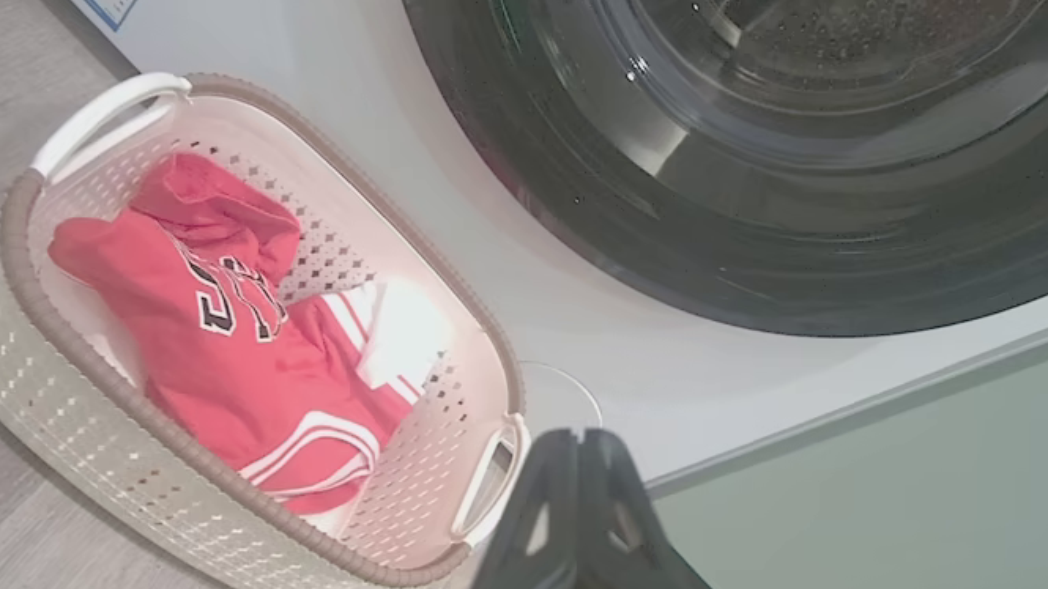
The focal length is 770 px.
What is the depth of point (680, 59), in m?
0.496
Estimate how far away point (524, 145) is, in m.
0.489
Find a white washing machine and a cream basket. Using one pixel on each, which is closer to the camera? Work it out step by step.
White washing machine: at (829, 95), depth ~ 49.4 cm
Cream basket: at (79, 414), depth ~ 38.9 cm
Compare the depths: 38.9 < 49.4
Answer: cream basket
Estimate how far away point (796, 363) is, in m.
0.598
